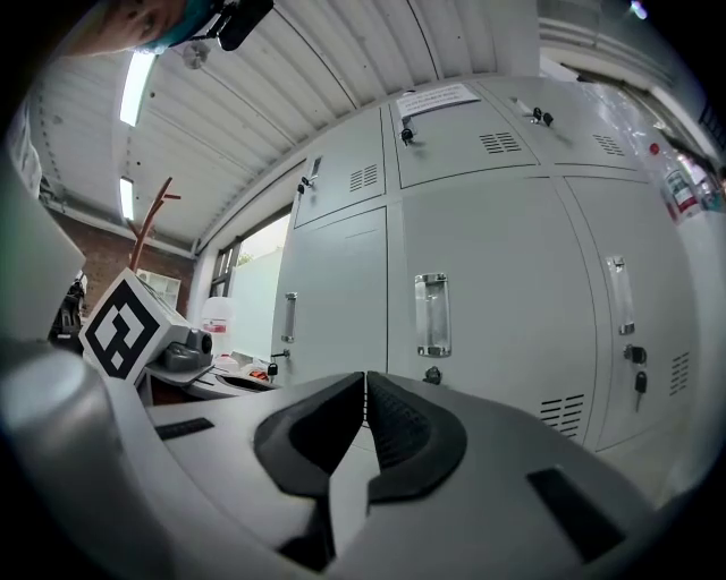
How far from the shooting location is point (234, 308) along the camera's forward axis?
116.6 cm

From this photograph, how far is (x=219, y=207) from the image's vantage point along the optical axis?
2.144m

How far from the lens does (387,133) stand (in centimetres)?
35.3

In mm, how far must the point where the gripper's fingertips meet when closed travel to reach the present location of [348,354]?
172

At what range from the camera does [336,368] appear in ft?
0.893

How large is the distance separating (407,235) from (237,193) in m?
2.850

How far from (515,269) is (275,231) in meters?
2.426

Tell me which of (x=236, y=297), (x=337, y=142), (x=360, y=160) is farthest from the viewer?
(x=236, y=297)

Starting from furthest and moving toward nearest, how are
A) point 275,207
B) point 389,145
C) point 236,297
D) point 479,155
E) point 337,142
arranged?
point 236,297 → point 275,207 → point 337,142 → point 389,145 → point 479,155

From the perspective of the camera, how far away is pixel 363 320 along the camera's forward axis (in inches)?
10.62

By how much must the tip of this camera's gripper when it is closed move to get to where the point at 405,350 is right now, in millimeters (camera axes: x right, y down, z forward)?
(63, 34, 121)

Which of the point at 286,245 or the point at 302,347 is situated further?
the point at 286,245

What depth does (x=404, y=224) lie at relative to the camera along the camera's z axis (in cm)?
27.2

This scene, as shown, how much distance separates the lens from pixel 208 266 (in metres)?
2.689

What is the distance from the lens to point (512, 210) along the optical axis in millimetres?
193

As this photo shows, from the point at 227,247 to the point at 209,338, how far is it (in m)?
3.840

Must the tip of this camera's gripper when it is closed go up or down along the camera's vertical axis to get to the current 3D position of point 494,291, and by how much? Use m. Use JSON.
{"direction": "up", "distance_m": 0.049}

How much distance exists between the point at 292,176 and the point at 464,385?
6.631ft

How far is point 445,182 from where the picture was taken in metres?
0.253

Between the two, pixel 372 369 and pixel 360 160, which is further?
pixel 360 160

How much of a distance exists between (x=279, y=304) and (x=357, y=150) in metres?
0.450

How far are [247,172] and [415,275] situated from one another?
2540mm

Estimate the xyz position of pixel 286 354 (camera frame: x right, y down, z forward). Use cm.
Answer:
(-16.9, 14.1, 33.5)

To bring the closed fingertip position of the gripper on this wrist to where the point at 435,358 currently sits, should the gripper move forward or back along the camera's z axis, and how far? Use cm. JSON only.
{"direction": "forward", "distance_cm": 9.9}

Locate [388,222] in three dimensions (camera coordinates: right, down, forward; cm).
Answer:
(4.1, -11.6, 28.8)

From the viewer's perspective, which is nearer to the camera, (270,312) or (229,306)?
(229,306)

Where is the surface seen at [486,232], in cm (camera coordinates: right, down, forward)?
(17.1, -7.9, 20.7)
